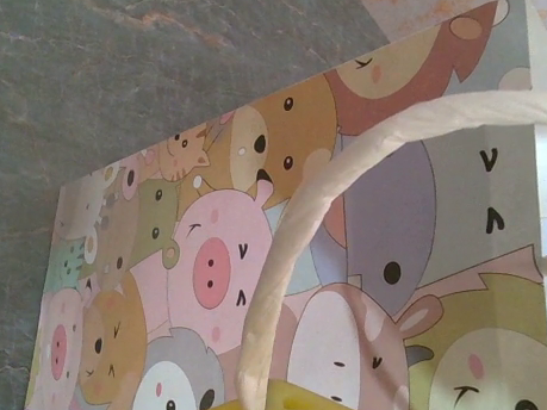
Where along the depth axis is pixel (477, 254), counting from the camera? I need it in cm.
About 11.3 cm.
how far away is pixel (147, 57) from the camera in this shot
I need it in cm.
About 36.5 cm.
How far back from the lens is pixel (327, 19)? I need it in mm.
About 579 mm.
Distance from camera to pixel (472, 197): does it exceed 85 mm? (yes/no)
Yes.
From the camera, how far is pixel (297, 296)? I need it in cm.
About 14.0 cm.
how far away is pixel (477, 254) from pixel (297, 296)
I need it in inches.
About 2.0 in.
